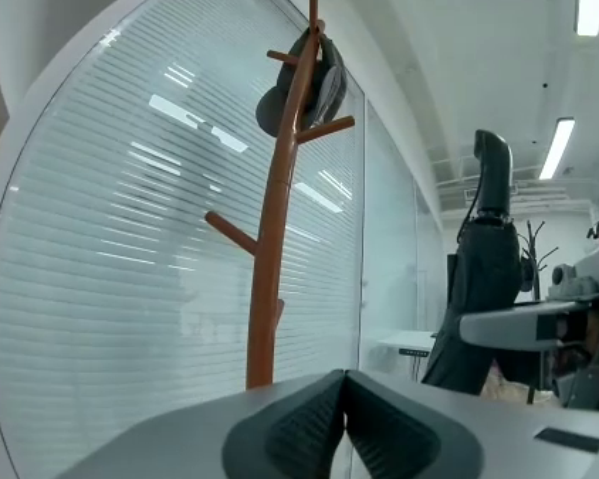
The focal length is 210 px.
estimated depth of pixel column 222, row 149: 530 mm
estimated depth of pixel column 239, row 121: 573 mm
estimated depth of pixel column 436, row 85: 1907 mm
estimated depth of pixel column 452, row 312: 153 mm
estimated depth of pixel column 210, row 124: 511 mm
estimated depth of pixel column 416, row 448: 42 mm
